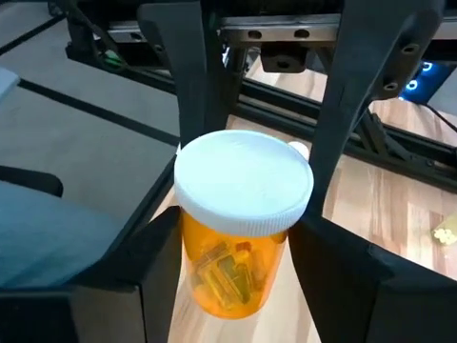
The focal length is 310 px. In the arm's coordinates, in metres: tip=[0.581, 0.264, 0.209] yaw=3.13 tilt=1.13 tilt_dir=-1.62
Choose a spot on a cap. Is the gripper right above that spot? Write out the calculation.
Cap: at (243, 181)
Spot straight below the gripper: (242, 222)
Error right in the picture ≈ -0.004 m
Error up in the picture ≈ -0.004 m
Picture right, in the arm's axes = (cos(yaw), sin(yaw)) = (cos(3.13), sin(3.13)) = (-1.000, 0.012)
Picture up, in the arm's axes = (-sin(yaw), cos(yaw)) = (-0.012, -1.000)
Move = error right × picture right + error up × picture up = -0.004 × (-1.000, 0.012) + (-0.004) × (-0.012, -1.000) = (0.004, 0.004) m
Target = tip + move = (0.581, 0.264) + (0.004, 0.004) = (0.585, 0.268) m
Distance to move = √(0.004² + 0.004²) = 0.006 m
Lined up (within 0.02 m)? 0.006 < 0.02, so yes
